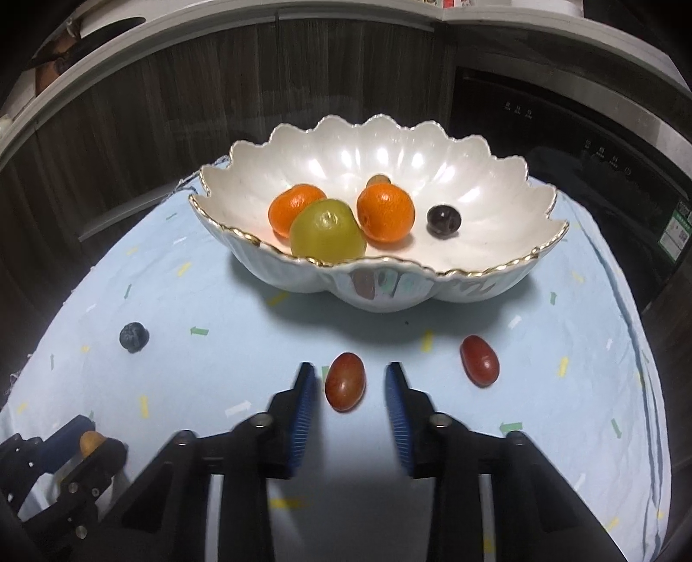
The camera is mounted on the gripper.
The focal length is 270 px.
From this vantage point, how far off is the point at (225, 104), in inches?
14.9

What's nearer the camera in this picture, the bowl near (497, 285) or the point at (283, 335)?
bowl near (497, 285)

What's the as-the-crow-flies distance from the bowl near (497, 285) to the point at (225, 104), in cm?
55.9

